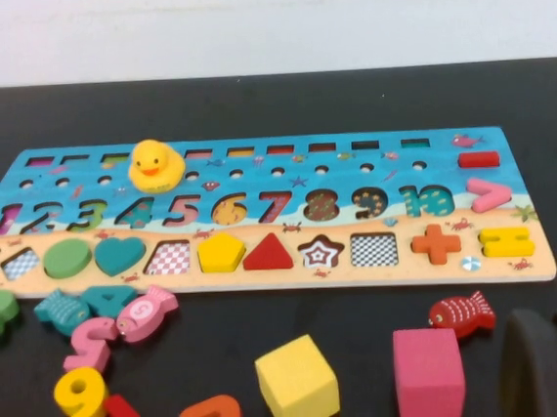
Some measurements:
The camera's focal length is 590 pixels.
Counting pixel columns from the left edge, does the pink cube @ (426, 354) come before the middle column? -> no
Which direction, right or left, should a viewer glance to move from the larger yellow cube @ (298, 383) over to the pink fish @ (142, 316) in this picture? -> left
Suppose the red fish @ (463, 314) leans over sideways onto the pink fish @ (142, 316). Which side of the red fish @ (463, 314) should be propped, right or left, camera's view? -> left
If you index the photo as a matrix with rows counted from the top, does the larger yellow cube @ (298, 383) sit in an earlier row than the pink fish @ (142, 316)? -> no
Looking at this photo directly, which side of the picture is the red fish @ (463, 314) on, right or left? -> right
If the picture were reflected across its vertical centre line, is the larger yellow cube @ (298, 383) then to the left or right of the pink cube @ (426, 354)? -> right
